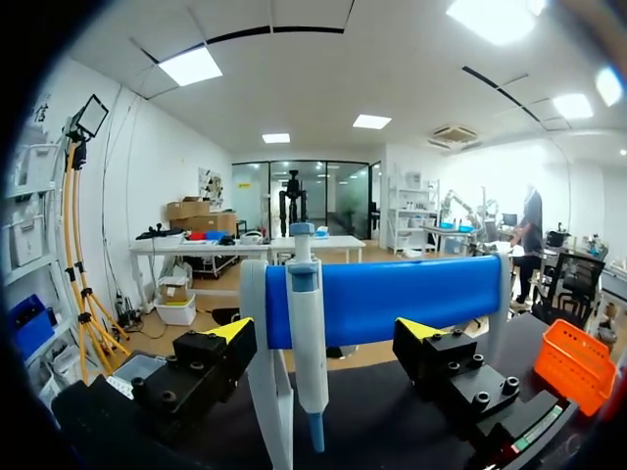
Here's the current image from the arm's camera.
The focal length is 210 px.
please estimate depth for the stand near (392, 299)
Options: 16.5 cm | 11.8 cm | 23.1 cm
16.5 cm
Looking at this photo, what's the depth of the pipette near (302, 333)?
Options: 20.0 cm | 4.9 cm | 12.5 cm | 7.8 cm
12.5 cm
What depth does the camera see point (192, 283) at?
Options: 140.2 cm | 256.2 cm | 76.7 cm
256.2 cm
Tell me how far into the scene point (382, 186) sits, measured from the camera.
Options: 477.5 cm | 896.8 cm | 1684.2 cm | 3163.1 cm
477.5 cm
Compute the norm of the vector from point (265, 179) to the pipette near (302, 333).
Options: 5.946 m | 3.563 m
5.946 m
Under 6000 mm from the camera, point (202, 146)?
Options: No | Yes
Yes
